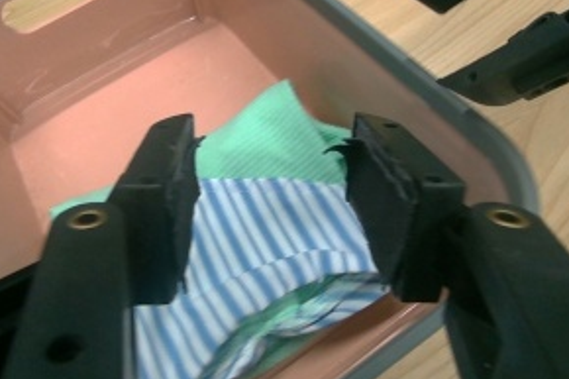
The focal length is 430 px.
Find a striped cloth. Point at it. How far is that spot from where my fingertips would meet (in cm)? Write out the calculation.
Where the fingertips would meet: pixel (281, 163), depth ≈ 11.2 cm
Striped cloth: pixel (279, 238), depth ≈ 20.0 cm
Forward = object depth - fingertip depth = 20.0 - 11.2 = 8.8 cm
Right of the fingertips ≈ 0.7 cm
Down from the fingertips ≈ 3.7 cm
Distance = √(forward² + right² + down²) = √(8.8² + 0.7² + 3.7²) = 9.6 cm
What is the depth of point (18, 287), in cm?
6.9
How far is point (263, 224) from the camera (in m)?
0.20
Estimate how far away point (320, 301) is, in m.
0.19
